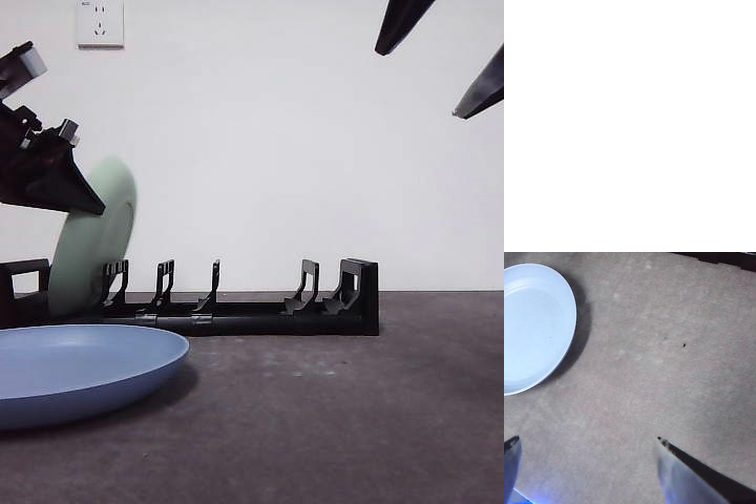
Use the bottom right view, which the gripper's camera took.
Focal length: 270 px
the blue plate at 516,327 target offset from fingertips ... 0.113 meters to the left, then 0.017 meters up, then 0.295 meters forward
